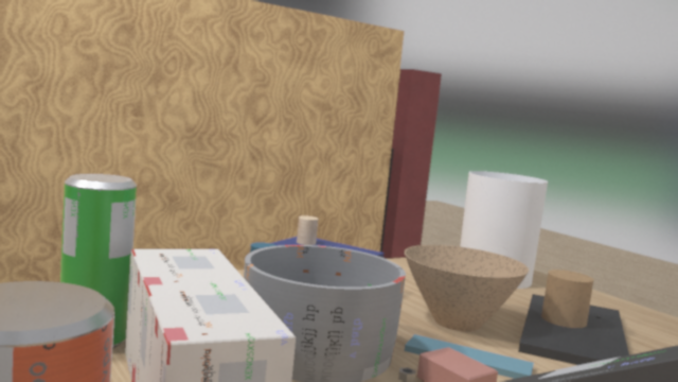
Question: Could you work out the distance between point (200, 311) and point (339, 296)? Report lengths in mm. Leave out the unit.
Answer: 131

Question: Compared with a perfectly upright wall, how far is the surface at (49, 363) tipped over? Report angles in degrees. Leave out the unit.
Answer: 0

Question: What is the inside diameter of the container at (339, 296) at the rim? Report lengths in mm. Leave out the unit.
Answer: 126

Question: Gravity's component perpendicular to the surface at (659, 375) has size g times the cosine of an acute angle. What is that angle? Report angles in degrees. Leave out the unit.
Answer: 90

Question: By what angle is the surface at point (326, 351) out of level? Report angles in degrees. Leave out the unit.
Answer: 87

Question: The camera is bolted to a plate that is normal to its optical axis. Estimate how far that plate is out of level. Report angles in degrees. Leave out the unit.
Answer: 82

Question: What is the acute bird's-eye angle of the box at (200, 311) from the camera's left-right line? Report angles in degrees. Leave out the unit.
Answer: 67

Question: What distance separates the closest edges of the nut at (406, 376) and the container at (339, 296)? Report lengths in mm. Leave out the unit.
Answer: 11

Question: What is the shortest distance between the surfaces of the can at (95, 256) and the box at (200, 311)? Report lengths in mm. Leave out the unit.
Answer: 12

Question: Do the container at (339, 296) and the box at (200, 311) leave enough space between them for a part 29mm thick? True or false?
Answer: False

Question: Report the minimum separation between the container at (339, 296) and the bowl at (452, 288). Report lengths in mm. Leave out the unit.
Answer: 48

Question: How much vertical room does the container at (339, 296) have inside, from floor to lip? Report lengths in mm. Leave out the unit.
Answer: 71

